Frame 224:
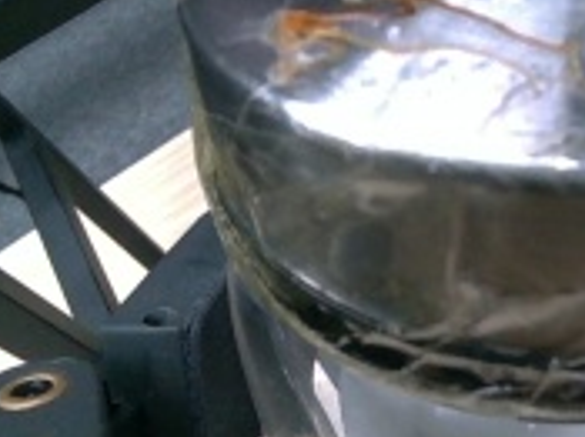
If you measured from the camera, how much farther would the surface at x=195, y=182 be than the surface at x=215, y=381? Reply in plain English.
38.9 cm more distance.

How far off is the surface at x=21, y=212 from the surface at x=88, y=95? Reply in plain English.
Close to 26.5 cm.

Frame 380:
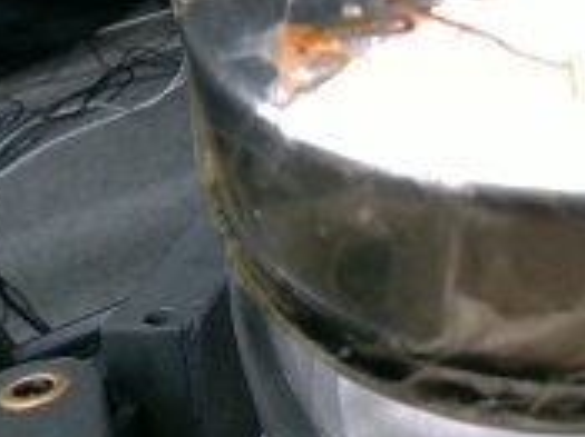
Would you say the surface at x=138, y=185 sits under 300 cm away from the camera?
Yes.

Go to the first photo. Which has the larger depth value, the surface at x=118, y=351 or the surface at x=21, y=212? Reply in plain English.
The surface at x=21, y=212, it's more distant.

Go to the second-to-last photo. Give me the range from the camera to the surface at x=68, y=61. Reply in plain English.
160.9 cm, roughly.

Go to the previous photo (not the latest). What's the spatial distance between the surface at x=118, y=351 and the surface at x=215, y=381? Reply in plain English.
About 1.1 cm.

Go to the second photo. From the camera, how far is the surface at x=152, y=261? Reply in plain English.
Its depth is about 156.1 cm.

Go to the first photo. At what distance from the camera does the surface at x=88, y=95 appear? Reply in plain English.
I'd say 151.9 cm.

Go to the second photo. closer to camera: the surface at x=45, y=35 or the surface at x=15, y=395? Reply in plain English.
Should be the surface at x=15, y=395.

